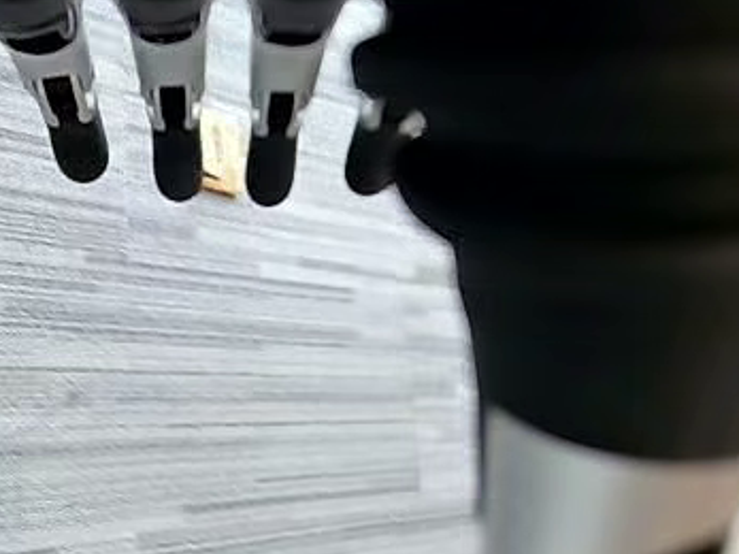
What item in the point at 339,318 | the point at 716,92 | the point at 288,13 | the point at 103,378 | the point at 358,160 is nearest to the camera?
the point at 716,92

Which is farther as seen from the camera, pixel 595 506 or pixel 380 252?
pixel 380 252

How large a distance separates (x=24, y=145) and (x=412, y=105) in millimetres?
727

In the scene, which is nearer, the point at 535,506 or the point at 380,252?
the point at 535,506

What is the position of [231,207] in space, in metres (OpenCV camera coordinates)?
(-0.181, -0.090, 0.853)

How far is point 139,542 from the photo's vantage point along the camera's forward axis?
67.6cm

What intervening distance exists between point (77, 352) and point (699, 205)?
711 millimetres

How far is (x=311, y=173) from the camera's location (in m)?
0.969

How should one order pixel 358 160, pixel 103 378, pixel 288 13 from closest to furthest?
pixel 288 13, pixel 358 160, pixel 103 378

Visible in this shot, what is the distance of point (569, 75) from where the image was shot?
0.047 metres

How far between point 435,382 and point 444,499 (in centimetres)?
17.7

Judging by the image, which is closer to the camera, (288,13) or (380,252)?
(288,13)

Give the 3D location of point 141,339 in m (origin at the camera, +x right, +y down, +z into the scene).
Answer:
(-0.258, 0.071, 0.725)

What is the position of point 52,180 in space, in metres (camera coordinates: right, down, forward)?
(-0.344, -0.106, 0.688)

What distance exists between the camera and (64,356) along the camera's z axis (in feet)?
2.163

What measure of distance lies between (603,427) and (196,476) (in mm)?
754

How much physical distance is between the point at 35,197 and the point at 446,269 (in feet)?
2.228

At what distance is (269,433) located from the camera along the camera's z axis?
0.823 metres

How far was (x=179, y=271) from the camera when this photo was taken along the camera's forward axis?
777mm

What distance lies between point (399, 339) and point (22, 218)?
0.572m

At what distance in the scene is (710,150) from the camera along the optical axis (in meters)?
0.046

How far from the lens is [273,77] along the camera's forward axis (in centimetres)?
13.2

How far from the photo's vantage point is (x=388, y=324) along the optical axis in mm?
1020
